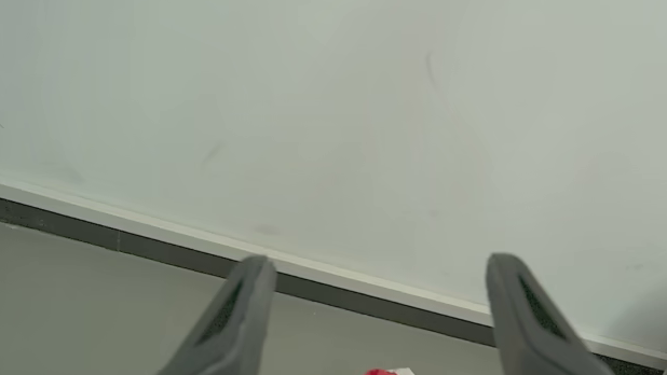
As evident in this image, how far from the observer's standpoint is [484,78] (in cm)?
57.0

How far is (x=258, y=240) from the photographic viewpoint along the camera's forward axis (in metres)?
0.727

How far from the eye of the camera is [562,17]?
0.528 m

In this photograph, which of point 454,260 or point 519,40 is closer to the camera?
point 519,40

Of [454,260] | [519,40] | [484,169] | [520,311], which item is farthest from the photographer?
[454,260]

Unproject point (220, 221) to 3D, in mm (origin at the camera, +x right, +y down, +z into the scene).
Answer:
(-148, 47, 716)

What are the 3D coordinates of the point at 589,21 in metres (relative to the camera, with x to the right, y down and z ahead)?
(0.260, -0.168, 0.525)

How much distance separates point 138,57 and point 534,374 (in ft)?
1.990

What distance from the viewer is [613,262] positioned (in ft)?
2.236

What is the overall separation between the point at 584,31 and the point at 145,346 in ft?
2.002

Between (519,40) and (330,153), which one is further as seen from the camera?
(330,153)

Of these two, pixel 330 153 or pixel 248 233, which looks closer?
pixel 330 153

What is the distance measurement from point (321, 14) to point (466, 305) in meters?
0.446

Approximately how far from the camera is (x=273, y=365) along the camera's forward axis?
2.174ft

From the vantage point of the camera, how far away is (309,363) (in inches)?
26.78

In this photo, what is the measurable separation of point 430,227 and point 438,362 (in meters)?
0.207

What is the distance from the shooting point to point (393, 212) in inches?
26.75

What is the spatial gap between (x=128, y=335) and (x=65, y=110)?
0.925ft

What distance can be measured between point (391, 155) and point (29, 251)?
1.629 feet

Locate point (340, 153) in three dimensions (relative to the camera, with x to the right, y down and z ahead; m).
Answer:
(0.011, -0.040, 0.641)

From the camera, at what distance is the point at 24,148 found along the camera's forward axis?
2.258ft

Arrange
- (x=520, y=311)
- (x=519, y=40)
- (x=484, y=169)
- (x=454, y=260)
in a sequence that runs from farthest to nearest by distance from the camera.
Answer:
(x=454, y=260) > (x=484, y=169) > (x=519, y=40) > (x=520, y=311)

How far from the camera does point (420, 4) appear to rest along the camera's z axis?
21.22 inches
